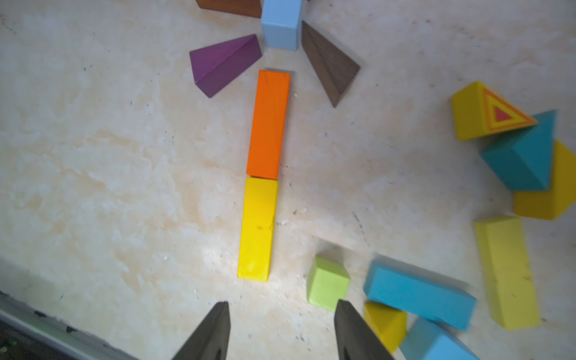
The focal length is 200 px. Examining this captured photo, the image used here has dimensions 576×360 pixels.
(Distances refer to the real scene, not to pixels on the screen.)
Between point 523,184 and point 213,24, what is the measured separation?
0.304 meters

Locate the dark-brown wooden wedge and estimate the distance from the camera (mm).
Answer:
(330, 65), 161 mm

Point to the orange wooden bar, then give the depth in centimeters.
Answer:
(269, 124), 18.0 centimeters

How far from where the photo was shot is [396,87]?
0.183 m

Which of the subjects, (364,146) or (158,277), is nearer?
(364,146)

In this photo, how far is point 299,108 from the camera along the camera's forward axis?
190 mm

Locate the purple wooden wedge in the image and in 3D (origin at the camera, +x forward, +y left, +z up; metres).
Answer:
[222,64], at (0.172, 0.053, 0.101)

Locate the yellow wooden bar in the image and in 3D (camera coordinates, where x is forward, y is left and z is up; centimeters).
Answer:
[257, 229], at (18.5, 2.5, -3.3)

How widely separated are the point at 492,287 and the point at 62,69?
46.0 cm

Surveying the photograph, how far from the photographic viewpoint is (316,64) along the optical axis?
6.91 inches

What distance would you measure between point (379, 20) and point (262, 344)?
1.014 ft

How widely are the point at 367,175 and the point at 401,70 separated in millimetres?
93

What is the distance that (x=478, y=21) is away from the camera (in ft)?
0.577

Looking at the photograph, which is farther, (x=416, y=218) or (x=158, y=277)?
(x=158, y=277)

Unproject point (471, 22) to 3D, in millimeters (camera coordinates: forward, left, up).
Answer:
(176, -163, 138)

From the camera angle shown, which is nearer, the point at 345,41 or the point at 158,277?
the point at 345,41

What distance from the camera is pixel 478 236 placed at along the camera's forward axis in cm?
18.0

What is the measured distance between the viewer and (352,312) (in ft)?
0.262

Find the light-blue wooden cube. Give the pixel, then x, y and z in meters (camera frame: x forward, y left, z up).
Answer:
(280, 25), at (0.163, 0.003, 0.125)

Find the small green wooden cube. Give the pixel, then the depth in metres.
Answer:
(327, 282), 0.169 metres

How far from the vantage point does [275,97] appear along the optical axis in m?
0.178

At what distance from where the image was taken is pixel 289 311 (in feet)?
0.662

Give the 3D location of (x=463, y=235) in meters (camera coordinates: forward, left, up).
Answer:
(0.184, -0.164, -0.037)
